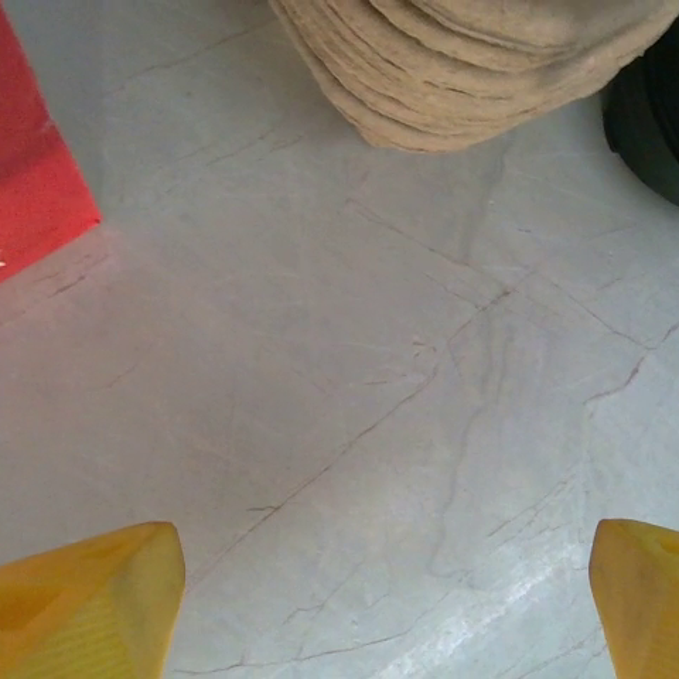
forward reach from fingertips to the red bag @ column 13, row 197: 4.4cm.
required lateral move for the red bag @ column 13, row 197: Left.
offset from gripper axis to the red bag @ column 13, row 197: Left by 7.4cm / up by 5.0cm.
